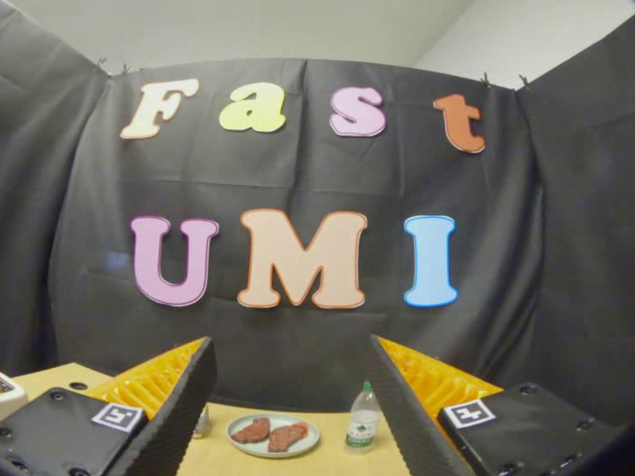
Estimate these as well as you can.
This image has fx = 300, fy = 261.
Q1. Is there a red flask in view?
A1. No

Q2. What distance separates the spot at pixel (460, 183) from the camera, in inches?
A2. 33.3in

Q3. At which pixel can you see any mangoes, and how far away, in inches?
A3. Mangoes not found

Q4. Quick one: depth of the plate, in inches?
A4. 20.4in

